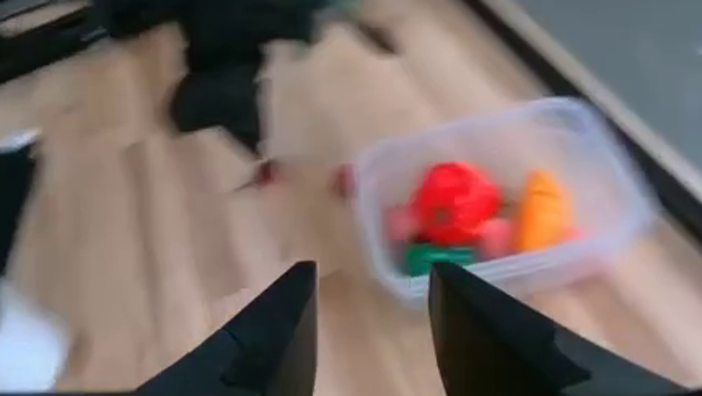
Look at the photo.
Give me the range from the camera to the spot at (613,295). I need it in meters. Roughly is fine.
I'd estimate 0.39m.
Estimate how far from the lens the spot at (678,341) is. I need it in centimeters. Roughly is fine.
Approximately 36cm.
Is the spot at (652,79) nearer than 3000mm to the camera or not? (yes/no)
Yes.
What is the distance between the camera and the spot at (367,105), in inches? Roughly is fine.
Close to 21in.
